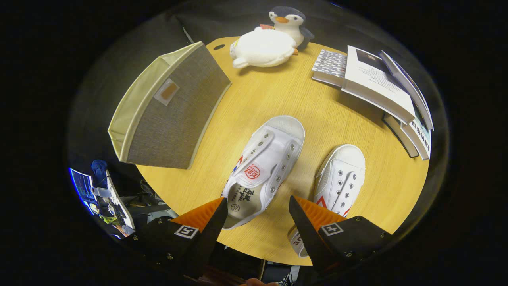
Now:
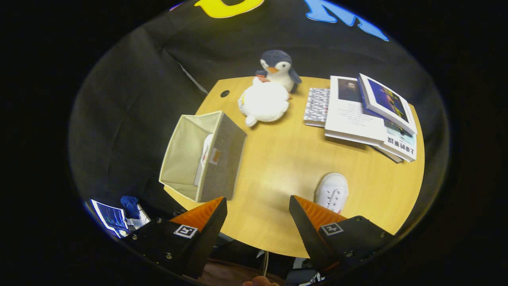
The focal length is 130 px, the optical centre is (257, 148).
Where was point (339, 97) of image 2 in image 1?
[359, 59]
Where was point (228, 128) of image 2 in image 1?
[202, 62]
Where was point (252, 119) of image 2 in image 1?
[242, 61]
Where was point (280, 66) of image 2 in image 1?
[291, 18]
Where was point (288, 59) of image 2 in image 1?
[302, 15]
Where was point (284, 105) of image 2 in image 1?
[288, 49]
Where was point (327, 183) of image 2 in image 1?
[340, 158]
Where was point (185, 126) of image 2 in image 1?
[157, 67]
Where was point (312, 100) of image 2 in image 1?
[324, 57]
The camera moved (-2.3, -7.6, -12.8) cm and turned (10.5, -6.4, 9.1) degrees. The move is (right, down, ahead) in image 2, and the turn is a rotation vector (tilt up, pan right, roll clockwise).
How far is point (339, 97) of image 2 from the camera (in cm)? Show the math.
Same point in image 1: (359, 59)
Lens distortion: too large to triangulate
Estimated depth ≈ 29.9 cm
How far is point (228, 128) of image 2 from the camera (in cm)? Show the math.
Same point in image 1: (202, 62)
Lens distortion: too large to triangulate
Estimated depth ≈ 34.8 cm
